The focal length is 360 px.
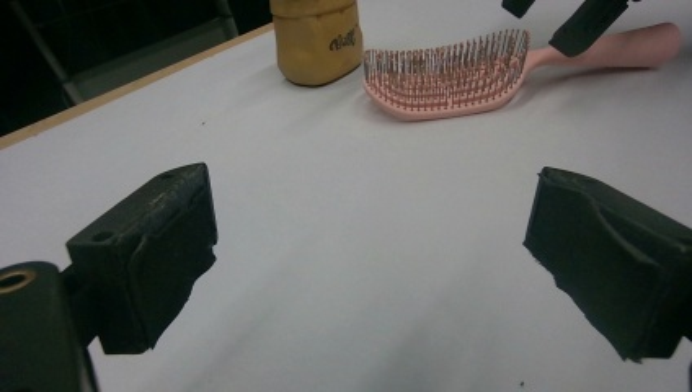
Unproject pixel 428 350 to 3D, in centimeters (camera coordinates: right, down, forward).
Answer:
(3.2, 5.9, 13.6)

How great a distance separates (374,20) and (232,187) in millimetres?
337

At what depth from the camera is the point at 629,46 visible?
0.261 meters

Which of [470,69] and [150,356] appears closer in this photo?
[150,356]

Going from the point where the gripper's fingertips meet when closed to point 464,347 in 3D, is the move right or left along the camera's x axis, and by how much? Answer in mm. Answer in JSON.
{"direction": "right", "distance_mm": 36}

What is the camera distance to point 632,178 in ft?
0.625

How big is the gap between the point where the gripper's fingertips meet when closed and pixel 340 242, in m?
0.076

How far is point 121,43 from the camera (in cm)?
147.7

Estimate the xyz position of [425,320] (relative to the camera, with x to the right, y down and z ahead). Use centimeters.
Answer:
(3.3, 5.1, 14.5)

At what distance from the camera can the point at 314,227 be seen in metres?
0.194

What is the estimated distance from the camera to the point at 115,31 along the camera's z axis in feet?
4.759

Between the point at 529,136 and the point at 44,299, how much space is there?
0.249 metres

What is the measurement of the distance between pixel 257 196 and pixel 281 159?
39 millimetres

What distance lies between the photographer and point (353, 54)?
330mm

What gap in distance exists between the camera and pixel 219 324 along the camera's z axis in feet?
0.514

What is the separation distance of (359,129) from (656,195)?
0.582 ft

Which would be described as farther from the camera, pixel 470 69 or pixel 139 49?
pixel 139 49

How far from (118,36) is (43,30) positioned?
0.820ft

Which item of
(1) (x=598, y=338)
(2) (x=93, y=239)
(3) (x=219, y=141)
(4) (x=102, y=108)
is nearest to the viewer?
(2) (x=93, y=239)

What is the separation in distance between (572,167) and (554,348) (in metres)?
0.116

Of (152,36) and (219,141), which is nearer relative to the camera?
(219,141)

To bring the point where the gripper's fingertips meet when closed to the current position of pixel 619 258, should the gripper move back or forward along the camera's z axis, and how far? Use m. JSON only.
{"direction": "back", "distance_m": 0.043}

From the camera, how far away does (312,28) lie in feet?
0.962

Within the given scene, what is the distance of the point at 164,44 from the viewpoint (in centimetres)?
160.2

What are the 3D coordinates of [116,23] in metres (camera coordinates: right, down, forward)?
(-0.944, -0.710, 1.446)

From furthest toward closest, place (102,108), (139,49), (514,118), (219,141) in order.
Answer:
(139,49) > (102,108) > (219,141) > (514,118)

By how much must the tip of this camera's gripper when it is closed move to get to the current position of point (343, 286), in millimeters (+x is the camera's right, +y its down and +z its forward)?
(-11, 40, 52)
